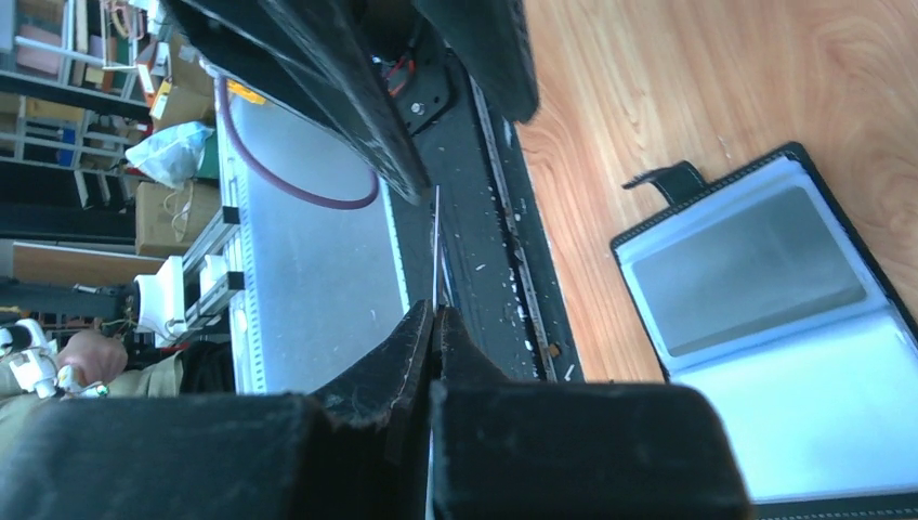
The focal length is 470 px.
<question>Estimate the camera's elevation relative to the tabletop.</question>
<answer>261 mm</answer>
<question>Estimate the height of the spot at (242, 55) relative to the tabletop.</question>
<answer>216 mm</answer>
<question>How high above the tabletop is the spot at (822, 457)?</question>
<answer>17 mm</answer>
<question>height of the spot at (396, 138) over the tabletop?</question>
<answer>193 mm</answer>
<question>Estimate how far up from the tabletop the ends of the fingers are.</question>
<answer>161 mm</answer>
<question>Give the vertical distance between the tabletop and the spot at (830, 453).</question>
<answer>17 mm</answer>
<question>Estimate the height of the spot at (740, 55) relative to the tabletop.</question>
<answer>0 mm</answer>
